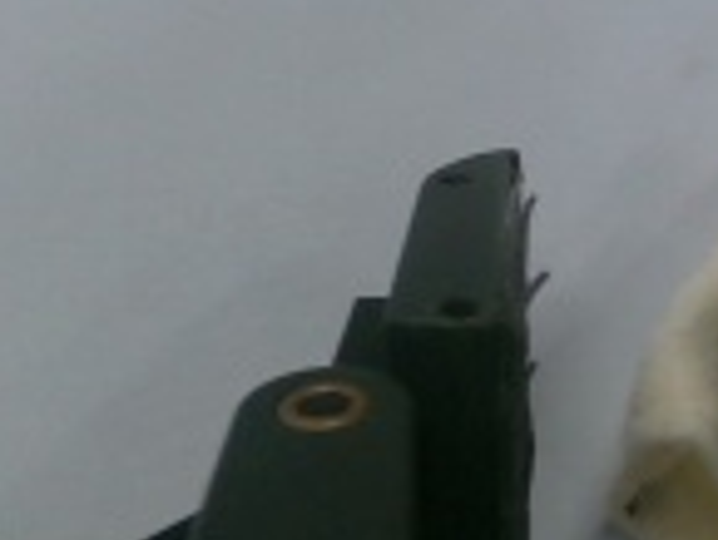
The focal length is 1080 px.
Tell me the distance between the spot at (522, 245) and the spot at (165, 398). Give it in centimeters. Number only. Answer: 4.8
Tell me the distance between the spot at (418, 532) and the spot at (482, 507). Give it in centimeters. Number only. Answer: 0.9
Tell me the distance between the spot at (408, 418) and the spot at (319, 522). Give it in centimeters. Number only. Answer: 1.2
